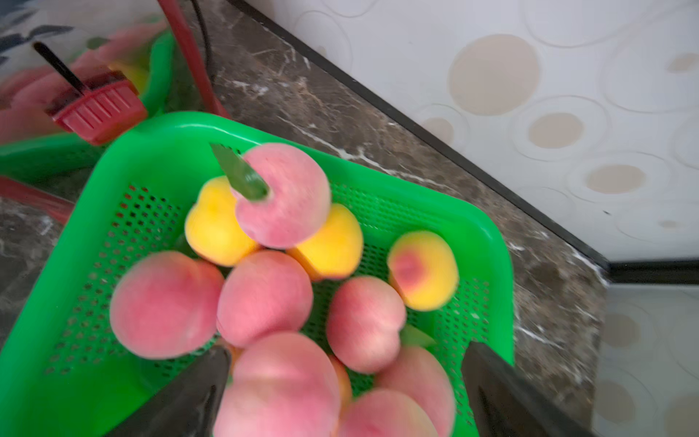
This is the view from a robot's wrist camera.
[request] Which side of the fingers is the bright green perforated plastic basket @ (x=169, y=133) on, and how far over (inches)? Format: JSON Use signs: + is left.
[reply] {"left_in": 5.8}
[request] Give the up/down error between the gripper's forward axis and the bright green perforated plastic basket @ (x=169, y=133), measured in the wrist camera view. Report lengths in inches. Format: JSON Count up as positive.
[reply] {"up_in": 2.2}
